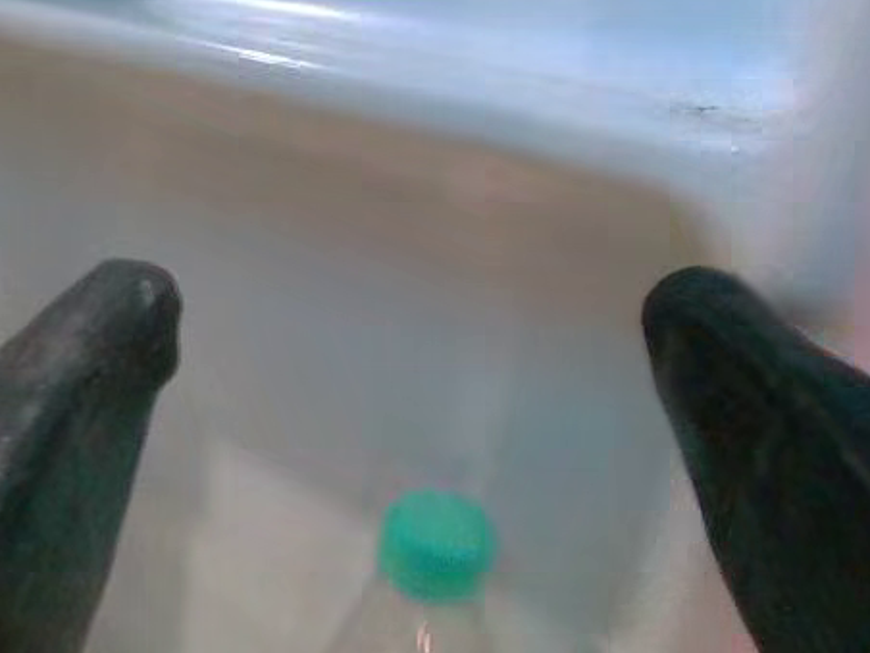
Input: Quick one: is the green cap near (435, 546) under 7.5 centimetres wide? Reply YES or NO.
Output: YES.
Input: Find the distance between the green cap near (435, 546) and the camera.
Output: 20.8 centimetres.
